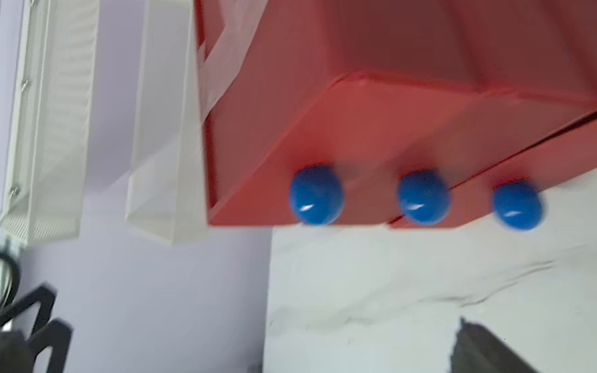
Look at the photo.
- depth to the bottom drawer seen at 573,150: 28.9 centimetres.
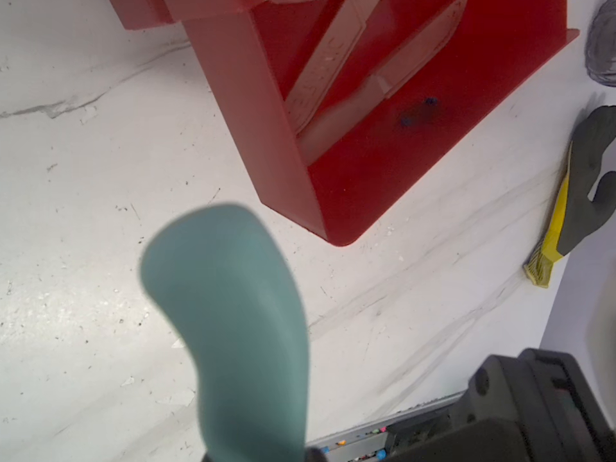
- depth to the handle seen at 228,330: 7.3 centimetres.
